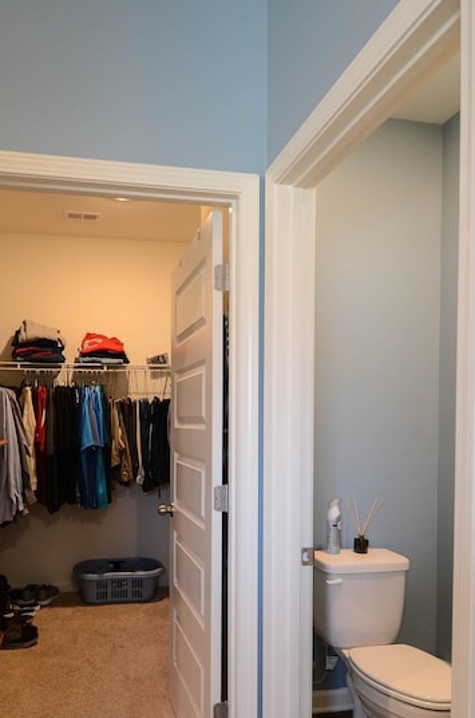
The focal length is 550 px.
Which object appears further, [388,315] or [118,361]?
[118,361]

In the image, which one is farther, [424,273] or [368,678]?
[424,273]

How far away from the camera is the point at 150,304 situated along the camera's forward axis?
14.3 feet

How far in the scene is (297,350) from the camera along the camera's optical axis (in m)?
1.68

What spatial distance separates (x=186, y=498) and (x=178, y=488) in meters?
0.18

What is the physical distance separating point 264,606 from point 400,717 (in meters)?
0.65

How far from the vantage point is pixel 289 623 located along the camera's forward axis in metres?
1.57

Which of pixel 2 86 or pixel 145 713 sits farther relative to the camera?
pixel 145 713

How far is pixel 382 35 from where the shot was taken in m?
1.19

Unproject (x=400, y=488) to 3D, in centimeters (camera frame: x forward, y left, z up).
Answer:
(251, -74, -61)

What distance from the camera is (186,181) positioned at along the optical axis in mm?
1741

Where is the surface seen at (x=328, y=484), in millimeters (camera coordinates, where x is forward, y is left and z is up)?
(2420, -401, -570)

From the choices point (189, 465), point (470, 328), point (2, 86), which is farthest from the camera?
point (189, 465)

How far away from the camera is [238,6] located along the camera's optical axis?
73.9 inches

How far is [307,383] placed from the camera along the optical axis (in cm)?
168

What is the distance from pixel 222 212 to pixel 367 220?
90 centimetres

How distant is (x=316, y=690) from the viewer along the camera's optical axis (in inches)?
92.3

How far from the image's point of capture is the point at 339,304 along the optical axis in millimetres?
2527

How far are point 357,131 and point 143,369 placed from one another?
3.09m

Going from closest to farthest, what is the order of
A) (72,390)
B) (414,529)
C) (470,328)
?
1. (470,328)
2. (414,529)
3. (72,390)

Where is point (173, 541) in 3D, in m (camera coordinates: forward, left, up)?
(2.41, 0.30, -0.85)

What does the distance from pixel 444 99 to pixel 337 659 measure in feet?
8.08

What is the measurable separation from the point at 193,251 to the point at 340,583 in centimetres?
140
